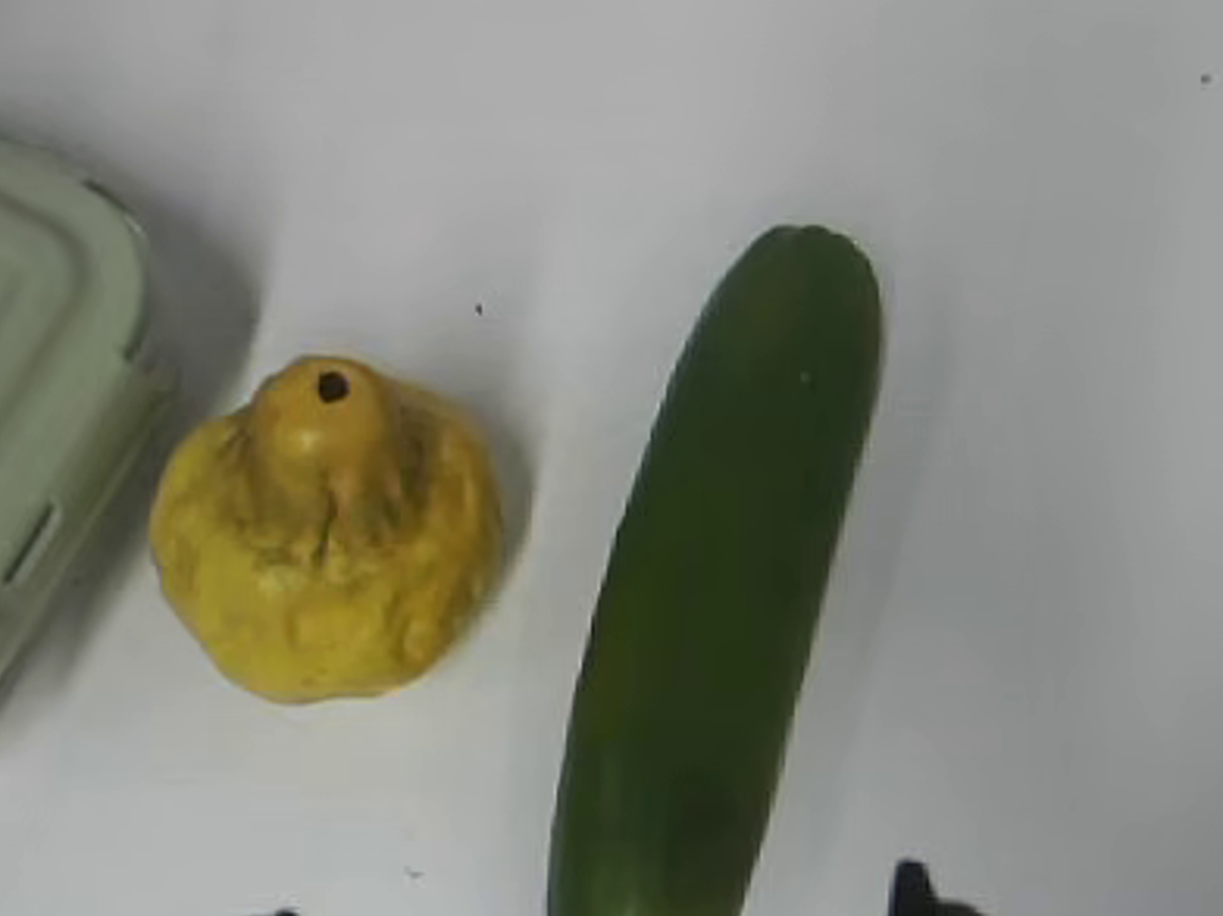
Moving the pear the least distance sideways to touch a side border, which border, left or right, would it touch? Left.
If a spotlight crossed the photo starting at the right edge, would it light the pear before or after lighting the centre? After.
